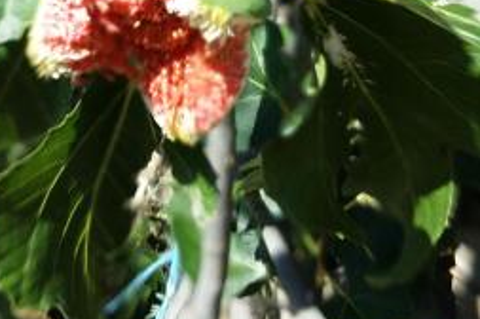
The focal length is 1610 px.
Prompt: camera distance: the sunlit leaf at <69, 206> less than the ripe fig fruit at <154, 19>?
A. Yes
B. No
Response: B.

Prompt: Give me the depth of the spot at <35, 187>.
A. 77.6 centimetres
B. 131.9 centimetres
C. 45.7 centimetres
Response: C.

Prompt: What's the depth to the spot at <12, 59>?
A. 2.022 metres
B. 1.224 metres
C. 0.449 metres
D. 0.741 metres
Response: C.

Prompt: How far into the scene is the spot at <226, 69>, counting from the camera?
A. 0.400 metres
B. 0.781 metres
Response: A.

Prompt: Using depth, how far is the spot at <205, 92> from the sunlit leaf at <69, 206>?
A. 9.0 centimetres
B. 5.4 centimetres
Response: A.

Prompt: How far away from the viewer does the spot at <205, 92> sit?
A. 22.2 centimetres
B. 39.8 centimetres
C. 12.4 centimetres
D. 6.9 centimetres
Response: B.

